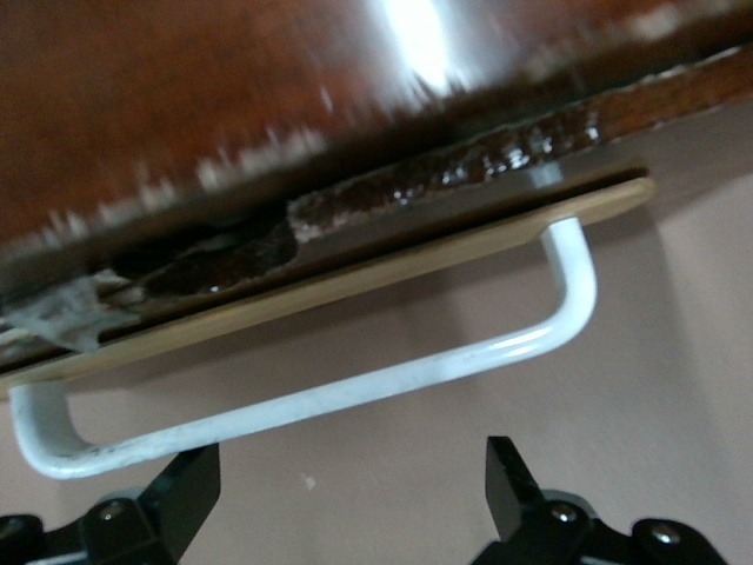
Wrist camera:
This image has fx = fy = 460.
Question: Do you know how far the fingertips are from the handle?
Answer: about 0.092 m

